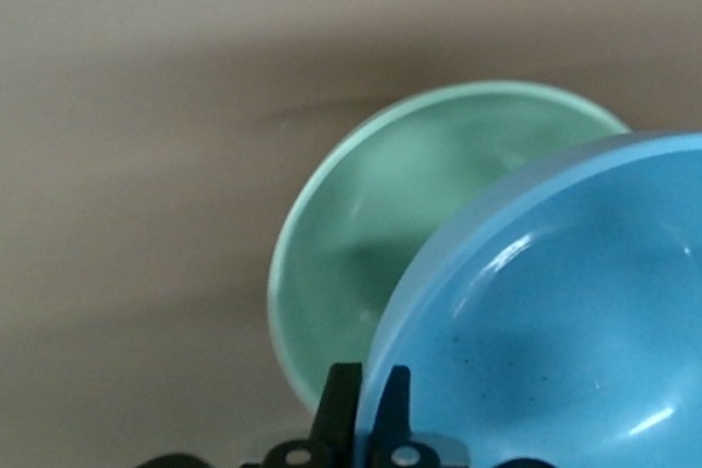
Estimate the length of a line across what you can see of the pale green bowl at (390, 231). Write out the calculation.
Real size ≈ 11.7 cm
Edge pixels: (269, 326), (540, 86)
Size in the image = √((540 − 269)² + (326 − 86)²) = 362 px
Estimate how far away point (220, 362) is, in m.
0.27
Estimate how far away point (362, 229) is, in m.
0.25
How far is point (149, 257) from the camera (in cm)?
25.1
